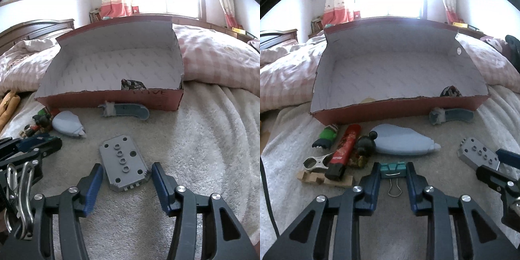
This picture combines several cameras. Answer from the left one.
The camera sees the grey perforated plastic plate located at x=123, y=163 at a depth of 123 mm.
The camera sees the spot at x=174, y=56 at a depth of 201 mm.
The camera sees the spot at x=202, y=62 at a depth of 192 mm.
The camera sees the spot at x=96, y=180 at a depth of 93 mm.
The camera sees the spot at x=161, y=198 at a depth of 80 mm.
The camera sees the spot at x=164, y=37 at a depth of 198 mm.
